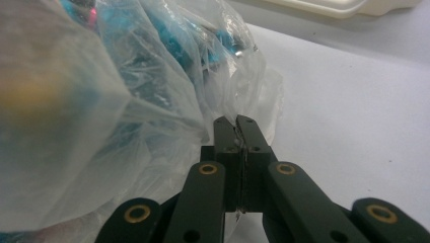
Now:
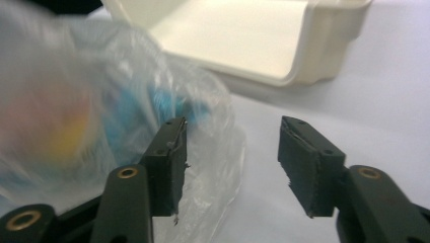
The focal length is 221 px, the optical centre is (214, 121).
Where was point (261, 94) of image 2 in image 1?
[304, 30]
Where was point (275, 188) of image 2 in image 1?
[323, 153]
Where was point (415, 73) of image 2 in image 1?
out of view
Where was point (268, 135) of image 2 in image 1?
[314, 83]
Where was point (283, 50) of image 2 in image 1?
out of view
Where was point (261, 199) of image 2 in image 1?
[304, 167]
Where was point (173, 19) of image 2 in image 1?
out of view
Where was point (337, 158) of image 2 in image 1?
on the gripper
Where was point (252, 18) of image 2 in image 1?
out of view
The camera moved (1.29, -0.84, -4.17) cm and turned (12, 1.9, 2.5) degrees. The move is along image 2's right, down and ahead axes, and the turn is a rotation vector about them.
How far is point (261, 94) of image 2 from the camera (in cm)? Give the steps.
Match in image 1: (304, 30)
Lens distortion: small
With the camera's turn undone = (304, 30) rotated by (-12, -1.9, -2.5) degrees = (288, 78)
Disparity in x = 288 − 261 = 27 px
Pixels from centre = 288 − 214 = 74 px
Depth = (focal length × move right − pixels from centre × move ahead) / disparity = (221 × 1.29 − 74 × (-4.17)) / 27 = (285.09 − (-308.58)) / 27 = 593.67 / 27 = 22.0 cm
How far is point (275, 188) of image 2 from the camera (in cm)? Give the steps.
Match in image 1: (323, 153)
Lens distortion: small
With the camera's turn undone = (323, 153) rotated by (-12, -1.9, -2.5) degrees = (322, 197)
Disparity in x = 322 − 275 = 47 px
Pixels from centre = 322 − 214 = 108 px
Depth = (focal length × move right − pixels from centre × move ahead) / disparity = (221 × 1.29 − 108 × (-4.17)) / 47 = (285.09 − (-450.36)) / 47 = 735.45 / 47 = 15.6 cm
